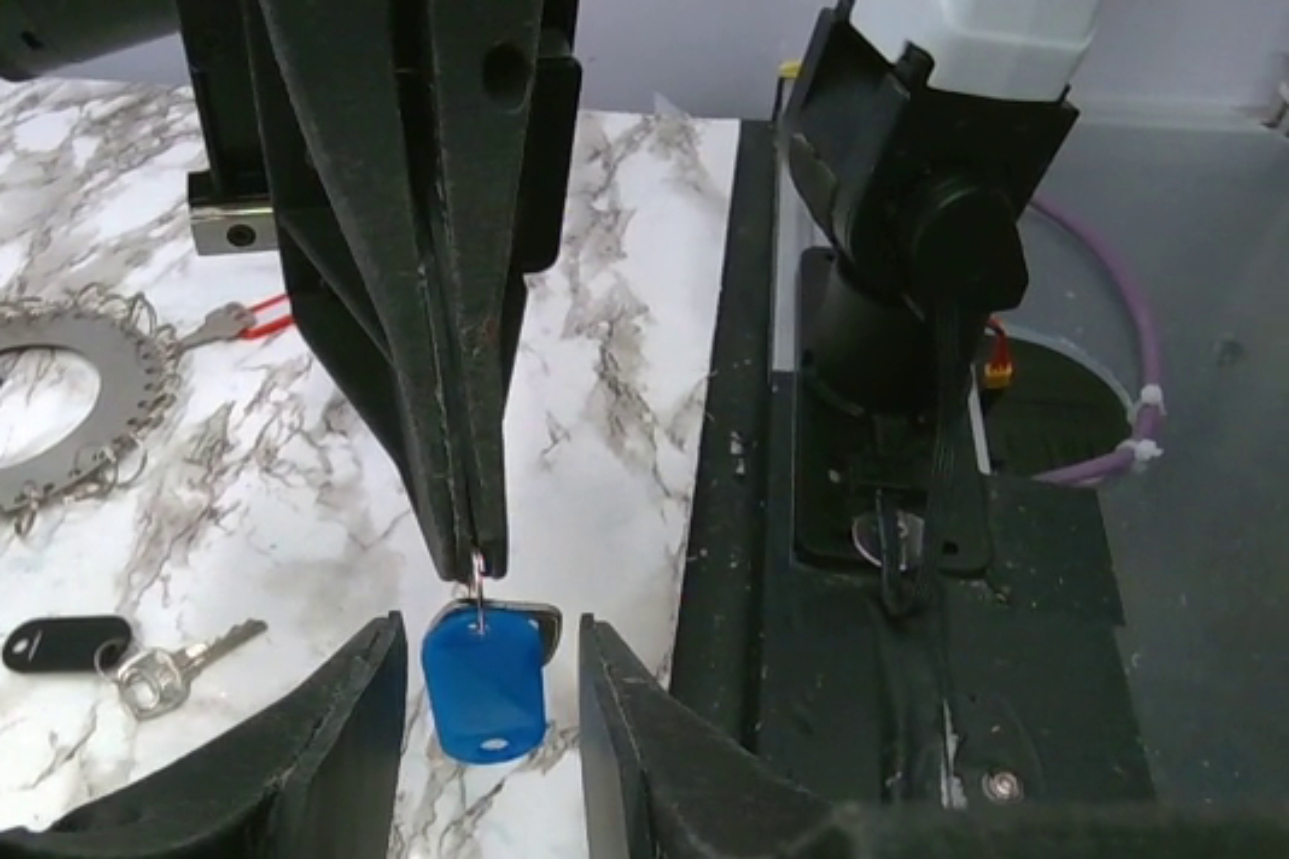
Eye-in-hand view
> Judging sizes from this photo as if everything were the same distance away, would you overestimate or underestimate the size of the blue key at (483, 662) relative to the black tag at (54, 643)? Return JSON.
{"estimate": "overestimate"}
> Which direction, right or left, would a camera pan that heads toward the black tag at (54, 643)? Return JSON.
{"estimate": "left"}
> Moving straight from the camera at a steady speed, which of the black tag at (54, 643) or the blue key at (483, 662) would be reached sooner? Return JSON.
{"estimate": "the blue key"}
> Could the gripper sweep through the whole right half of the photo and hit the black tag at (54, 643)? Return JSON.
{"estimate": "no"}
